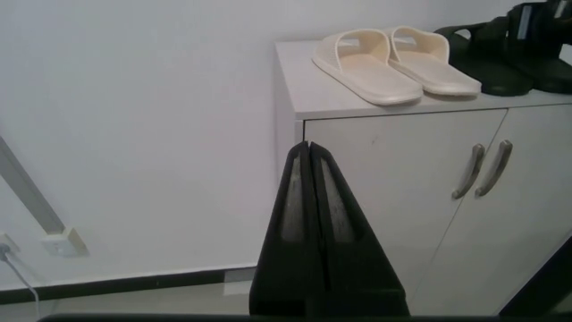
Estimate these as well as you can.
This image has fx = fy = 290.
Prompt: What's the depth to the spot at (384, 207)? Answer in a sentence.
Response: The depth of the spot at (384, 207) is 0.356 m.

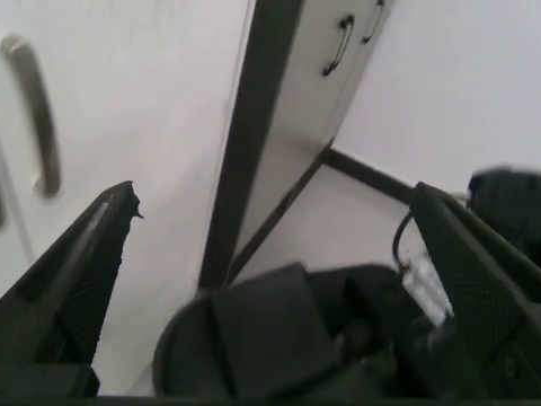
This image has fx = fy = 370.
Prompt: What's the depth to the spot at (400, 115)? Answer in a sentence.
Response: The depth of the spot at (400, 115) is 1.097 m.

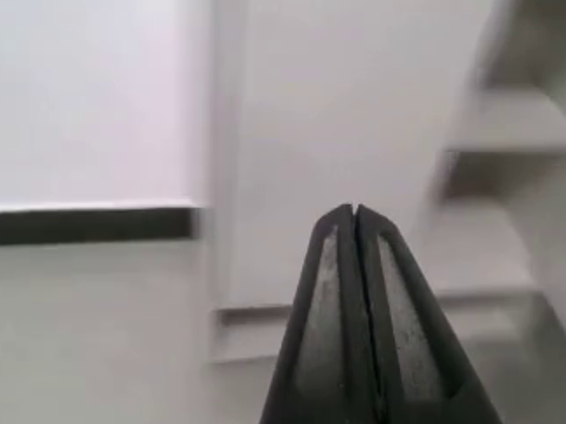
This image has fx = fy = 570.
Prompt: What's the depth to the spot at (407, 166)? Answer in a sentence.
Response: The depth of the spot at (407, 166) is 0.510 m.

